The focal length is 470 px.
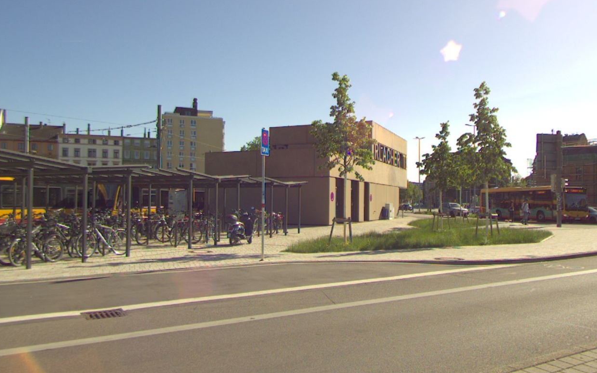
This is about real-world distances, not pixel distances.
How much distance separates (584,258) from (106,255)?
1249 cm

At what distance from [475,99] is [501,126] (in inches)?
57.7

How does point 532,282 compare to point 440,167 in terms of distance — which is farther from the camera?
point 440,167

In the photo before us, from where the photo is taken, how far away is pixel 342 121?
17018 millimetres

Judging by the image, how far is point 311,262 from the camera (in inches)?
429

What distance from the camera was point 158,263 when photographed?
34.5 feet

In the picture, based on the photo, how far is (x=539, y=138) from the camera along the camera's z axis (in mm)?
31608

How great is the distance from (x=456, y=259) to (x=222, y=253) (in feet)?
21.0

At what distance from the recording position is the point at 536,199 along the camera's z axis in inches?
1631

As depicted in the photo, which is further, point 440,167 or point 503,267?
point 440,167

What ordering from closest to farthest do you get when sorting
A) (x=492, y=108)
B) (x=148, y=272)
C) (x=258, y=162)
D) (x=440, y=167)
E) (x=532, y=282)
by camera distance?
(x=532, y=282), (x=148, y=272), (x=492, y=108), (x=440, y=167), (x=258, y=162)

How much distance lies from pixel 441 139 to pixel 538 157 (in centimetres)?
1098

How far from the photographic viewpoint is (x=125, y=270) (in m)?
9.81

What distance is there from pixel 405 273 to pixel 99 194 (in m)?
26.1

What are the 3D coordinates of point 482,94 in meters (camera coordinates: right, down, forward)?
(7.37, -3.54, 18.87)

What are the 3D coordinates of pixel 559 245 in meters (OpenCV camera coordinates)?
(8.00, 1.73, 14.37)

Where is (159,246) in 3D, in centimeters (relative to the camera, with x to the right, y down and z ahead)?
(-451, 187, 1545)

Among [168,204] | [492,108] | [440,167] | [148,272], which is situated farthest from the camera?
[168,204]

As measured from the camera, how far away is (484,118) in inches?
739

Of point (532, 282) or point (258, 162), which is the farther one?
point (258, 162)

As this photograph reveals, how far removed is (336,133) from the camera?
16324 millimetres

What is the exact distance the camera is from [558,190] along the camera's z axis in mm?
38930

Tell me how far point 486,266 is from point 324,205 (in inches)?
714
